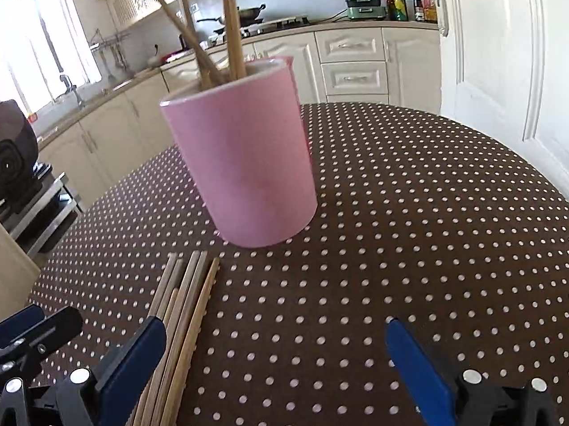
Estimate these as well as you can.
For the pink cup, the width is 74 mm.
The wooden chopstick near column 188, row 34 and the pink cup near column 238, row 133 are 104 mm apart.
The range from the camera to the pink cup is 131 mm.
